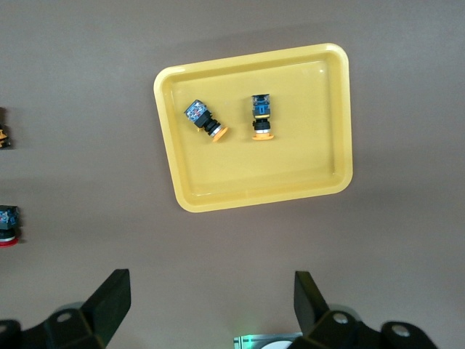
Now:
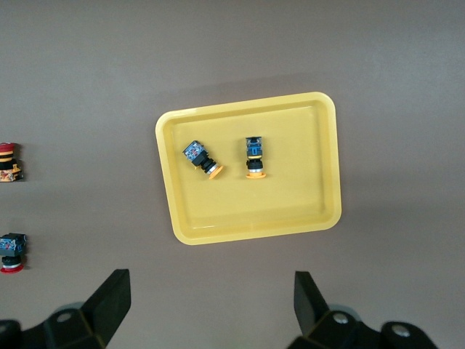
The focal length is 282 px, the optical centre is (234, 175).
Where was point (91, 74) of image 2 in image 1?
[78, 26]
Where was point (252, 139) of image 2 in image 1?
[259, 97]
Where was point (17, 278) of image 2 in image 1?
[12, 252]
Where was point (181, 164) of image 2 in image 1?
[182, 126]
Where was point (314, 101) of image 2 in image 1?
[325, 54]
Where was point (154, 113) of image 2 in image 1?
[151, 69]
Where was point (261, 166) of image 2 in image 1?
[268, 127]
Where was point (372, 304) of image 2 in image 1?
[380, 268]
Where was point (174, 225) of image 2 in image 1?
[176, 192]
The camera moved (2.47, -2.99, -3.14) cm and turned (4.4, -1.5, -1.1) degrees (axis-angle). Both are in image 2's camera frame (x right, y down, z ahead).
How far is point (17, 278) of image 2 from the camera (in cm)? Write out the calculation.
Same point in image 1: (12, 252)
Lens distortion: small
Corrected for the turn = (12, 252) rotated by (-4.4, 1.5, 1.1) degrees = (17, 270)
Parallax in y = 270 − 278 = -8 px, too small to triangulate
Depth by eye ≈ 61.8 cm
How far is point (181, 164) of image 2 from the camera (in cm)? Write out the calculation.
Same point in image 1: (182, 126)
Lens distortion: small
Corrected for the turn = (182, 126) rotated by (-4.4, 1.5, 1.1) degrees = (191, 147)
Parallax in y = 147 − 164 = -17 px
Pixels from centre = 147 − 175 = -28 px
Depth = (focal length × move down − pixels from centre × move ahead) ÷ parallax = (282 × (-2.99) − (-28) × (-3.14)) ÷ (-17) = (-843.18 − 87.92) ÷ (-17) = -931.1 ÷ (-17) = 54.8 cm
